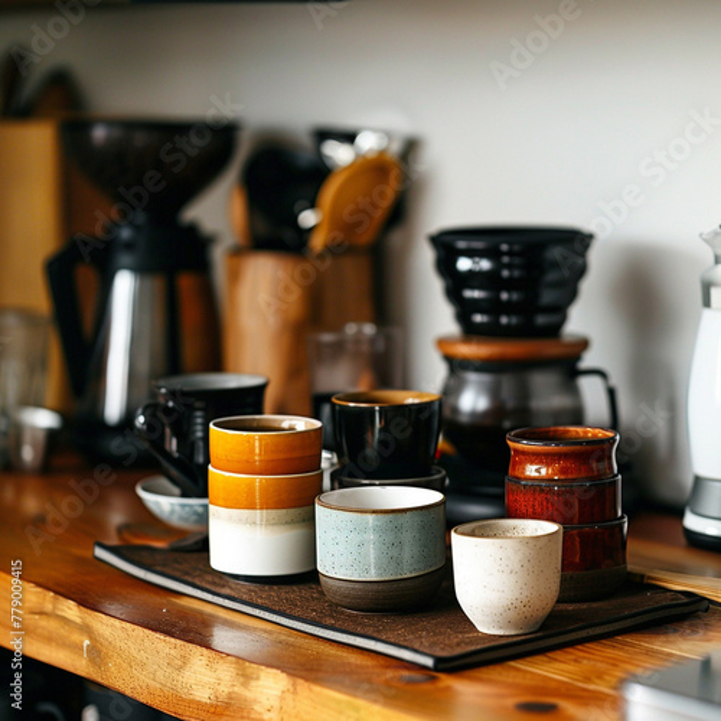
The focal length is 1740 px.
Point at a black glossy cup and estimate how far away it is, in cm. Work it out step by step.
Location: (193, 420)
Edge pixels: (159, 460), (237, 374)
Apparent size = √((237 − 159)² + (460 − 374)²) = 116 px
Physical size ≈ 9.0 cm
Depth = focal length × physical size / apparent size = 1740 × 9.0 / 116 = 135.0 cm
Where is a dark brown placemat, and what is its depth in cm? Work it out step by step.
Location: (403, 630)
Edge pixels: (95, 557), (705, 609)
Apparent size = √((705 − 95)² + (609 − 557)²) = 612 px
Physical size ≈ 40.9 cm
Depth = focal length × physical size / apparent size = 1740 × 40.9 / 612 = 116.3 cm
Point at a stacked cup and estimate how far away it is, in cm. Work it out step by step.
Location: (573, 501)
Edge pixels: (545, 428), (607, 594)
Apparent size = √((607 − 545)² + (594 − 428)²) = 177 px
Physical size ≈ 12.1 cm
Depth = focal length × physical size / apparent size = 1740 × 12.1 / 177 = 118.9 cm
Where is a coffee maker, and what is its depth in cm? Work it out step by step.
Location: (136, 273)
Edge pixels: (110, 460), (156, 123)
Apparent size = √((156 − 110)² + (460 − 123)²) = 340 px
Physical size ≈ 33.2 cm
Depth = focal length × physical size / apparent size = 1740 × 33.2 / 340 = 169.9 cm
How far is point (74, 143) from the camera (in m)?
1.723
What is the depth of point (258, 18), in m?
1.876
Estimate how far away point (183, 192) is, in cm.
173.7
